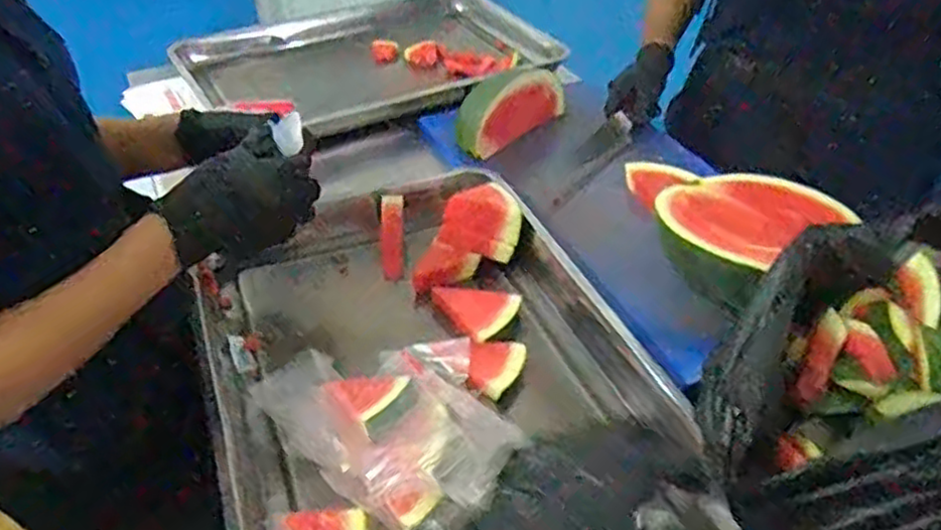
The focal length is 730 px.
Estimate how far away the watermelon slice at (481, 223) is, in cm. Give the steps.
Opposite edges: (445, 206), (520, 233)
Actual span ≈ 9.4 cm
Span in the image = √((520 − 445)² + (233 − 206)²) = 80 px
Distance = focal length × actual span ÷ span in the image = 730 × 9.4 ÷ 80 = 85.8 cm
